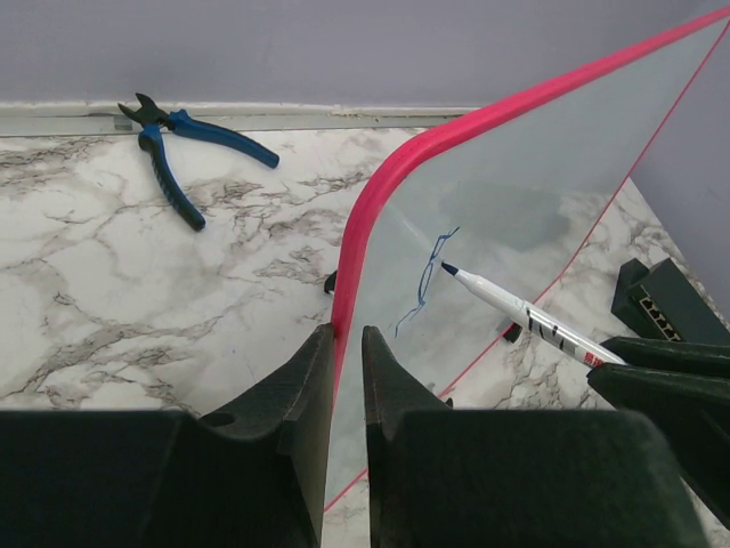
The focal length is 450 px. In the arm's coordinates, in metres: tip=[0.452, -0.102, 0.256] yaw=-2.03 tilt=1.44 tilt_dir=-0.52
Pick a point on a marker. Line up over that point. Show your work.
Marker: pixel (578, 347)
Spot straight below the gripper: (348, 336)
Error right in the image: about 0.095 m
Error up in the image: about 0.008 m (as if seen from straight overhead; perspective puts the point's pixel below the landing spot)
Image right, in the arm's axes = (cos(yaw), sin(yaw)) = (cos(-2.03), sin(-2.03)) = (-0.443, -0.896)
Image up, in the arm's axes = (-sin(yaw), cos(yaw)) = (0.896, -0.443)
Move = error right * image right + error up * image up = 0.095 * (-0.443, -0.896) + 0.008 * (0.896, -0.443) = (-0.035, -0.089) m
Target = tip + move = (0.452, -0.102) + (-0.035, -0.089) = (0.417, -0.191) m
Length of the move = sqrt((-0.035)^2 + (-0.089)^2) = 0.096 m
Already lined up (within 0.02 m)? 0.096 >= 0.02, so no
